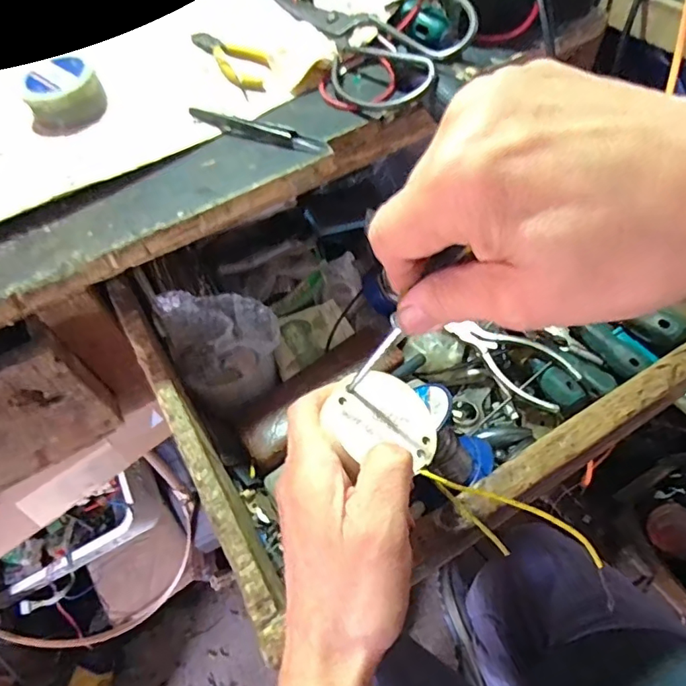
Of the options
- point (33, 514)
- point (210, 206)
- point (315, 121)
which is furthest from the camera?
point (33, 514)

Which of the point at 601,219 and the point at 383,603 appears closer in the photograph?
the point at 601,219

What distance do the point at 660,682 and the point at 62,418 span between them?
0.527 meters

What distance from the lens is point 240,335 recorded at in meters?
0.406

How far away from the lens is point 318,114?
366 mm

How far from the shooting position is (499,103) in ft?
0.518

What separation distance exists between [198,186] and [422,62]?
0.173m

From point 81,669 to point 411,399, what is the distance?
0.905 metres

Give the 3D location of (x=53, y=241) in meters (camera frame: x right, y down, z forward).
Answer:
(-0.178, -0.062, 0.318)

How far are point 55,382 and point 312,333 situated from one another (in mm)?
211

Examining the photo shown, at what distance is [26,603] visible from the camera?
0.711 metres

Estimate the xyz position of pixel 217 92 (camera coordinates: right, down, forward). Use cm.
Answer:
(-9.5, -18.8, 38.9)

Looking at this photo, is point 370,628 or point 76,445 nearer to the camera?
point 370,628

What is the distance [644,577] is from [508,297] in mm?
908

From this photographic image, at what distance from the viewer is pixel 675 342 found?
404 millimetres

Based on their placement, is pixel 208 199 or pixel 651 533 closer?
pixel 208 199

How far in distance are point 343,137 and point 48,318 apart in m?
0.256

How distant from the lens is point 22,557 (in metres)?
0.725

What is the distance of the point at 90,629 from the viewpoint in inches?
34.23

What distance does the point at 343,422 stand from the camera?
0.266 m

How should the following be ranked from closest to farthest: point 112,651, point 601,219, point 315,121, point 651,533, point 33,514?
point 601,219 < point 315,121 < point 33,514 < point 651,533 < point 112,651

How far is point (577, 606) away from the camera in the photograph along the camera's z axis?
1.546 feet

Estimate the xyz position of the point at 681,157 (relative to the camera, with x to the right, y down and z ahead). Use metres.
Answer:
(0.094, -0.052, 0.144)
